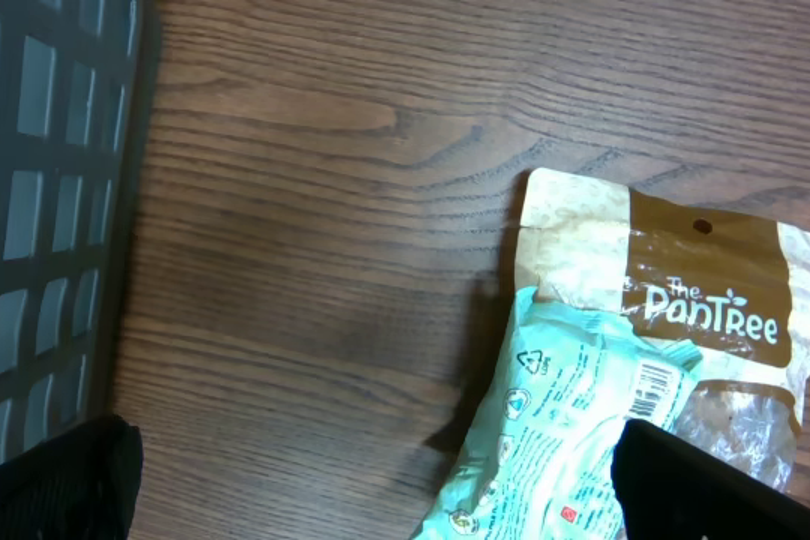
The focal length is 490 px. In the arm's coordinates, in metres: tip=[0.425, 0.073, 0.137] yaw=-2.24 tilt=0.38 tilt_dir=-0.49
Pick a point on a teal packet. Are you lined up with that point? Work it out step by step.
Teal packet: pixel (585, 380)
Spot straight below the gripper: (384, 315)
Error right in the picture ≈ 0.077 m
Error up in the picture ≈ -0.013 m
Picture right, in the arm's axes = (cos(yaw), sin(yaw)) = (cos(-2.24), sin(-2.24)) = (-0.620, -0.784)
Picture up, in the arm's axes = (-sin(yaw), cos(yaw)) = (0.784, -0.620)
Move = error right × picture right + error up × picture up = 0.077 × (-0.620, -0.784) + (-0.013) × (0.784, -0.620) = (-0.058, -0.052) m
Target = tip + move = (0.425, 0.073) + (-0.058, -0.052) = (0.367, 0.021) m
Length of the move = √((-0.058)² + (-0.052)²) = 0.078 m
Lined up (within 0.02 m)? 0.078 ≥ 0.02, so no
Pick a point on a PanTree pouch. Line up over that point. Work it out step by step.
PanTree pouch: pixel (719, 278)
Spot straight below the gripper: (384, 315)
Error right in the picture ≈ 0.136 m
Error up in the picture ≈ 0.023 m
Picture right, in the arm's axes = (cos(yaw), sin(yaw)) = (cos(-2.24), sin(-2.24)) = (-0.620, -0.784)
Picture up, in the arm's axes = (-sin(yaw), cos(yaw)) = (0.784, -0.620)
Move = error right × picture right + error up × picture up = 0.136 × (-0.620, -0.784) + 0.023 × (0.784, -0.620) = (-0.066, -0.121) m
Target = tip + move = (0.425, 0.073) + (-0.066, -0.121) = (0.359, -0.048) m
Length of the move = √((-0.066)² + (-0.121)²) = 0.138 m
Lined up before moving (within 0.02 m)? 0.138 ≥ 0.02, so no
